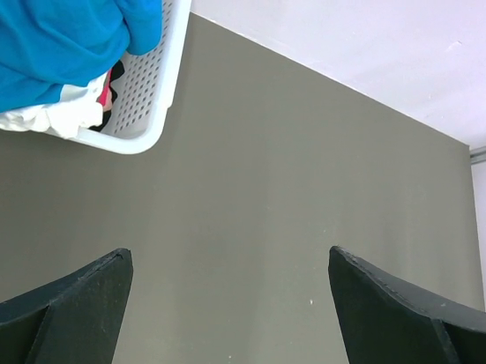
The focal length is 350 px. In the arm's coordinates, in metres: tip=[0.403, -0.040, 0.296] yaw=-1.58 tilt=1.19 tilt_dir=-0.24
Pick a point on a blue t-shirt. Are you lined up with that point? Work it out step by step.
Blue t-shirt: pixel (11, 53)
Spot straight below the gripper: (106, 283)
Gap right in the picture ≈ -0.104 m
Gap up in the picture ≈ 0.132 m
Picture right, in the arm's axes = (cos(yaw), sin(yaw)) = (cos(-1.58), sin(-1.58)) = (-0.009, -1.000)
Picture up, in the arm's axes = (-sin(yaw), cos(yaw)) = (1.000, -0.009)
Move = gap right · picture right + gap up · picture up = -0.104 · (-0.009, -1.000) + 0.132 · (1.000, -0.009) = (0.133, 0.103) m
Target = tip + move = (0.403, -0.040) + (0.133, 0.103) = (0.536, 0.063) m
Distance to move = √(0.133² + 0.103²) = 0.168 m
Lined up (within 0.02 m)? 0.168 ≥ 0.02, so no
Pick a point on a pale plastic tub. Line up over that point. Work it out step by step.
Pale plastic tub: pixel (145, 88)
Spot straight below the gripper: (106, 283)
Gap right in the picture ≈ 0.004 m
Gap up in the picture ≈ 0.198 m
Picture right, in the arm's axes = (cos(yaw), sin(yaw)) = (cos(-1.58), sin(-1.58)) = (-0.009, -1.000)
Picture up, in the arm's axes = (-sin(yaw), cos(yaw)) = (1.000, -0.009)
Move = gap right · picture right + gap up · picture up = 0.004 · (-0.009, -1.000) + 0.198 · (1.000, -0.009) = (0.198, -0.006) m
Target = tip + move = (0.403, -0.040) + (0.198, -0.006) = (0.601, -0.046) m
Distance to move = √(0.198² + (-0.006)²) = 0.198 m
Already lined up (within 0.02 m)? 0.198 ≥ 0.02, so no
